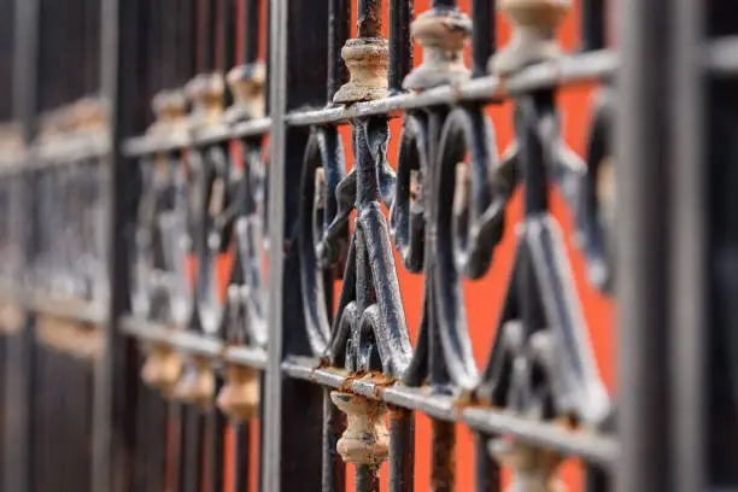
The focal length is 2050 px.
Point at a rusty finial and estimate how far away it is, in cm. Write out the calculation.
Position in the image: (440, 48)
Opposite edges: (428, 88), (450, 10)
Size in pixels = √((450 − 428)² + (88 − 10)²) = 81 px
Actual size ≈ 5.6 cm
Distance from the camera = focal length × actual size / size in pixels = 2050 × 5.6 / 81 = 141.7 cm
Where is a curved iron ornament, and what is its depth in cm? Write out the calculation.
Position in the image: (543, 296)
Opposite edges: (538, 93), (548, 416)
Size in pixels = √((548 − 538)² + (416 − 93)²) = 323 px
Actual size ≈ 19.8 cm
Distance from the camera = focal length × actual size / size in pixels = 2050 × 19.8 / 323 = 125.7 cm
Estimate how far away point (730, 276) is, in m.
1.119
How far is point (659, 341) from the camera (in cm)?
112.6
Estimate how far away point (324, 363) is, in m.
1.606
